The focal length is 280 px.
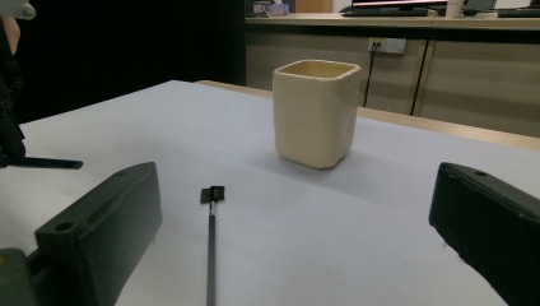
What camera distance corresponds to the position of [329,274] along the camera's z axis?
0.207 meters

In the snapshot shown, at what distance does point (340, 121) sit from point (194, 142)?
218 mm

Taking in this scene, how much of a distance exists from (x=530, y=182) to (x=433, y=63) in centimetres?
121.2

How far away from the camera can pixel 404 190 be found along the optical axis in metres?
0.291

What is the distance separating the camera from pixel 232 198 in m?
0.292

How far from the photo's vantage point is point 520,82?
1.157 meters

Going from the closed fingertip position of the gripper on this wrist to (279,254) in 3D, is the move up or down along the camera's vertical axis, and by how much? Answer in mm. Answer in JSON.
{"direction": "down", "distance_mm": 77}

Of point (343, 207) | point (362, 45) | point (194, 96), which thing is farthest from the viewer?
point (362, 45)

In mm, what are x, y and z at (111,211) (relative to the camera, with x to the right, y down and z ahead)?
(-36, 13, 62)

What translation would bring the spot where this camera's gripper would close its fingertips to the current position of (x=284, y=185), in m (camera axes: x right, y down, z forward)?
(0.008, 0.031, 0.195)

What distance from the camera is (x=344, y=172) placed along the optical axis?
32.5cm

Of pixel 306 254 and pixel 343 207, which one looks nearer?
pixel 306 254

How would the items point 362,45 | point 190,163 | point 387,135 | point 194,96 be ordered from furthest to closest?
point 362,45, point 194,96, point 387,135, point 190,163

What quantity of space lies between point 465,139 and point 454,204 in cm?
38.2

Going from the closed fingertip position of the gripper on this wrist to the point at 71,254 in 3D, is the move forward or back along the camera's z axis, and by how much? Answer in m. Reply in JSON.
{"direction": "back", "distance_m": 0.061}

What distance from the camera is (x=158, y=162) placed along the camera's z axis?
1.186ft

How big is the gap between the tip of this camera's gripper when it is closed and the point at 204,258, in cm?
15.1

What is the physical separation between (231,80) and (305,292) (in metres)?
1.390

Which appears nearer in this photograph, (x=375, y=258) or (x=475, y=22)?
(x=375, y=258)

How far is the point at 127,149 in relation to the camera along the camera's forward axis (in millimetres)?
395

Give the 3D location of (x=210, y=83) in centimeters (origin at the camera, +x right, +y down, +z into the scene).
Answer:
(-16.2, -18.9, 76.3)

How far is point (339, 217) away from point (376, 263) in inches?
2.18

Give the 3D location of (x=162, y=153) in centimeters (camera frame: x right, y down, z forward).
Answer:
(-14.8, 0.2, 38.2)

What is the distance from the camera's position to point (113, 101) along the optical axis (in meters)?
0.592

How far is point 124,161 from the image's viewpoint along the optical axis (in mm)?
367

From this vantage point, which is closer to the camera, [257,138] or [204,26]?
[257,138]

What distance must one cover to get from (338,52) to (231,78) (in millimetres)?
594
